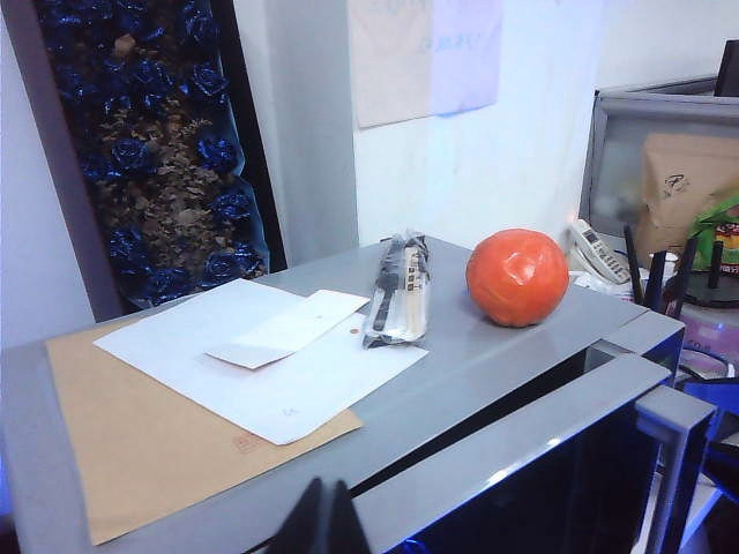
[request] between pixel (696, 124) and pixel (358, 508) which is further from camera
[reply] Pixel (696, 124)
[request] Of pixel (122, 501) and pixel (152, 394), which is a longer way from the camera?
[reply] Pixel (152, 394)
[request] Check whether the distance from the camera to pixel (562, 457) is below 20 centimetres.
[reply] No
